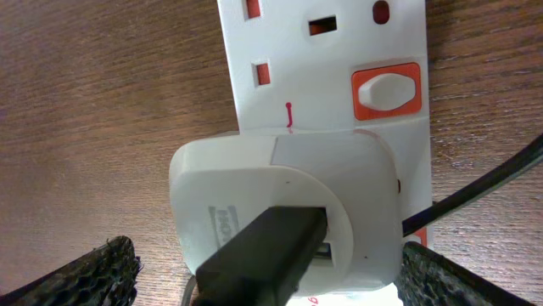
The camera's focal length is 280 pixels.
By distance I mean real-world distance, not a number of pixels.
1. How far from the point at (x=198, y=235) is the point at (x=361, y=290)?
5 cm.
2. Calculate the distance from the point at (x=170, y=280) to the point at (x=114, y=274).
10 cm.
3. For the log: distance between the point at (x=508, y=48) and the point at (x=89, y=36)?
19 cm.
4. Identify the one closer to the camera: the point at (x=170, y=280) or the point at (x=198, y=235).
The point at (x=198, y=235).
